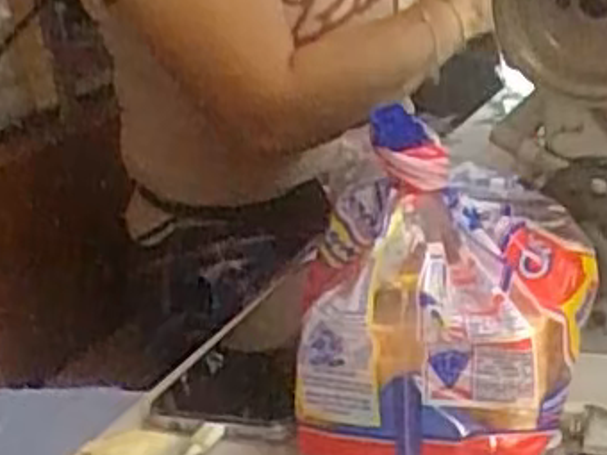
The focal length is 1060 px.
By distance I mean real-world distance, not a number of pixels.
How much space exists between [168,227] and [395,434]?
65.3 cm

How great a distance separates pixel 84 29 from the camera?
1126 mm

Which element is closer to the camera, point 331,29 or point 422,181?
point 422,181

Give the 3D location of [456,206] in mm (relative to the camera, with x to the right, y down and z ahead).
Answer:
(63, -9, 438)

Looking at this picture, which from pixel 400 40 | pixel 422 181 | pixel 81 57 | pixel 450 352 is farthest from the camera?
pixel 81 57

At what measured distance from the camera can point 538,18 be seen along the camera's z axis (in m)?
0.460

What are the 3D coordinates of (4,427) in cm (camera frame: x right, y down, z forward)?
(-26.3, 17.8, 97.2)

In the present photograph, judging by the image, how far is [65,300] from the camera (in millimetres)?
1149

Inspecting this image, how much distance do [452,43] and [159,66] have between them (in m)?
0.253

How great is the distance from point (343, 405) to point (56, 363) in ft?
2.486

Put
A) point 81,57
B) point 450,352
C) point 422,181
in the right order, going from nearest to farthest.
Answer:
point 450,352
point 422,181
point 81,57

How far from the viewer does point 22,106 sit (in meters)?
1.173

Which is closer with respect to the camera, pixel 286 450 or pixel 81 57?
pixel 286 450

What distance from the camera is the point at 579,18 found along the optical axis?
0.500 m

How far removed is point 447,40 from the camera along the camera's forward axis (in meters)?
0.939

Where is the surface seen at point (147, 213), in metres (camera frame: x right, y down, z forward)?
(-0.149, -0.013, 1.055)

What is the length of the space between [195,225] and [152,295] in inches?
4.27

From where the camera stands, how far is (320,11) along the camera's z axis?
36.14 inches

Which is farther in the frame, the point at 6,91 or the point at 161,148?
the point at 6,91

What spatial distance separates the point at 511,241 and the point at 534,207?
47mm

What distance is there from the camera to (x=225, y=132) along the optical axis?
95.5 centimetres

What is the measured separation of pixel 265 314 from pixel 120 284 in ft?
0.661

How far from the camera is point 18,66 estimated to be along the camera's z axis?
1.168 m
